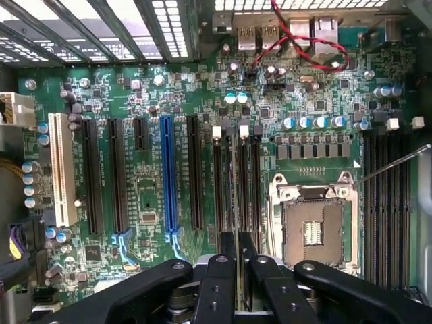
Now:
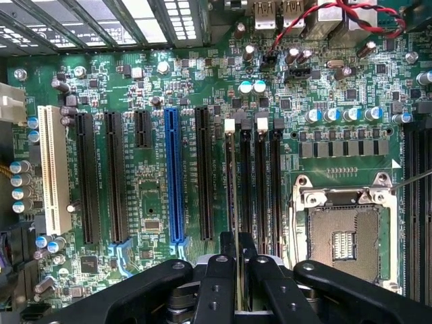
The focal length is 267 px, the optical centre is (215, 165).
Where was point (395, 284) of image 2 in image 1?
[356, 265]
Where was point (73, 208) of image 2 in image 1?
[79, 203]
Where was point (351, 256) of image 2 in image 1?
[319, 242]
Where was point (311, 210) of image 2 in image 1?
[286, 204]
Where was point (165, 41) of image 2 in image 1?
[160, 57]
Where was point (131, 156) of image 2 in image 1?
[130, 157]
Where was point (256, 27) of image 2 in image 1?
[239, 48]
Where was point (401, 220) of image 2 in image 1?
[361, 211]
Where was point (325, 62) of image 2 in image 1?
[298, 77]
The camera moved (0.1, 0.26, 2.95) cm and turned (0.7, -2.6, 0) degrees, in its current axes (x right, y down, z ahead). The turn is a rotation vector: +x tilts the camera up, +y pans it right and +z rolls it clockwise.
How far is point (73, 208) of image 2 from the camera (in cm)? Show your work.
Same point in image 1: (79, 203)
Lens distortion: small
With the camera's turn undone = (79, 203) rotated by (-0.7, 2.6, 0) degrees = (94, 205)
Shift in x = 94 − 73 = 21 px
Pixels from centre = 94 − 215 = -121 px
Depth = (focal length × move right − pixels from centre × move ahead) ÷ shift = (267 × 0.1 − (-121) × 2.95) ÷ 21 = (26.7 − (-356.95)) ÷ 21 = 383.65 ÷ 21 = 18.3 cm
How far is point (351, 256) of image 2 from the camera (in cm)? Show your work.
Same point in image 1: (319, 242)
Lens distortion: small
With the camera's turn undone = (319, 242) rotated by (-0.7, 2.6, 0) degrees = (334, 247)
Shift in x = 334 − 351 = -17 px
Pixels from centre = 334 − 215 = 119 px
Depth = (focal length × move right − pixels from centre × move ahead) ÷ shift = (267 × 0.1 − 119 × 2.95) ÷ (-17) = (26.7 − 351.05) ÷ (-17) = -324.35 ÷ (-17) = 19.1 cm
